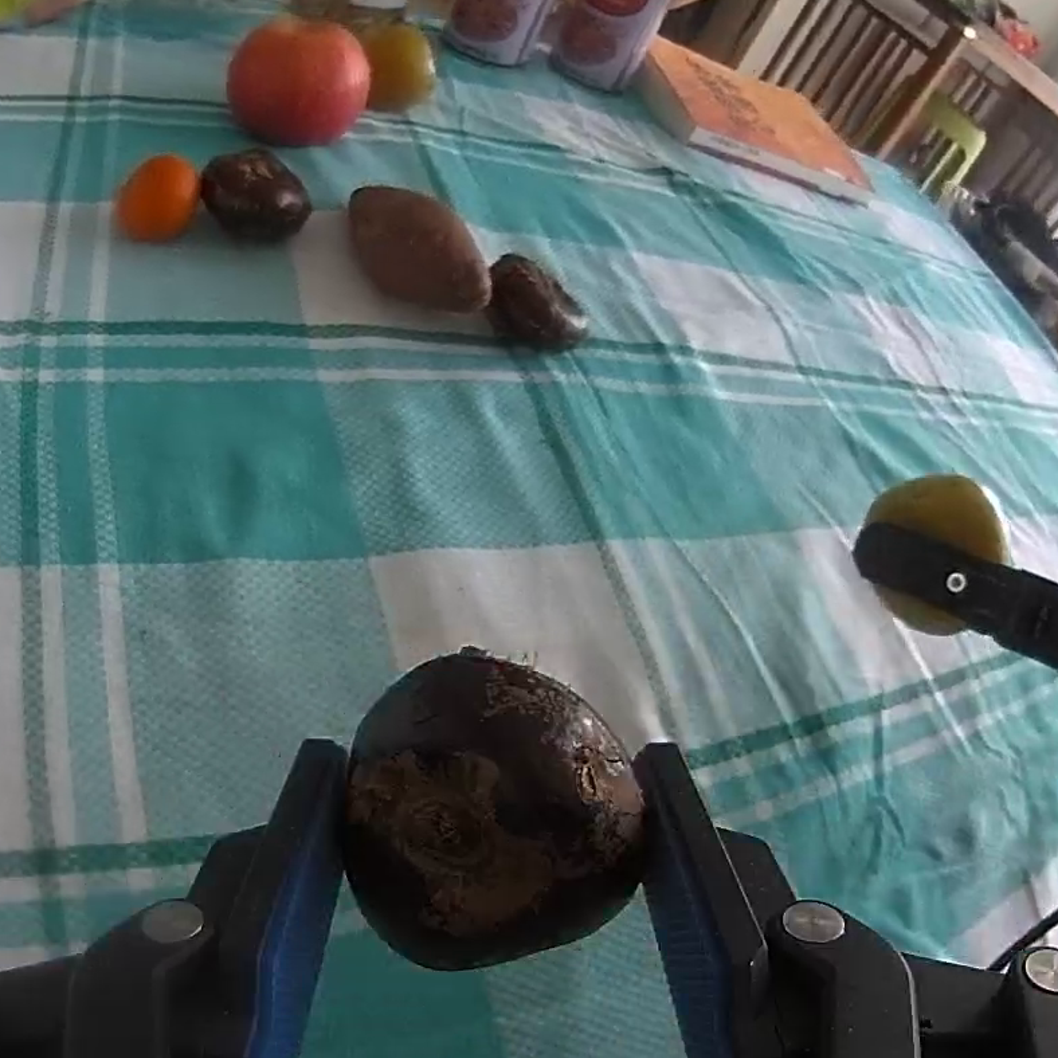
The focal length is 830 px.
Q: Which side of the photo, top or bottom, should a crop start from so that the yellow fruit at (940, 508) disappears before the dark brown round fruit at (493, 825)?
A) top
B) bottom
A: A
Q: Assuming the lens faces south, is the dark brown round fruit at (493, 825) east or west of the red apple?
A) west
B) east
A: A
Q: Suppose a hand passes sideways just in front of the lens, blocking the yellow fruit at (940, 508) later than the small orange fruit at (157, 196). From which side, right or left, did it enter?
A) right
B) left
A: B
Q: To drag the small orange fruit at (157, 196) toward the middle of the image, which side of it do you hold, right or left?
A) left
B) right
A: B
Q: Which of the red apple or the dark brown round fruit at (493, 825) could be slid right, as the camera sees it, without getting any closer to the other?
A) the red apple
B) the dark brown round fruit
A: B
Q: Which of the yellow fruit at (940, 508) or the small orange fruit at (157, 196) would a wiper moving downward from the image's top border reach sooner?
A) the small orange fruit
B) the yellow fruit
A: A
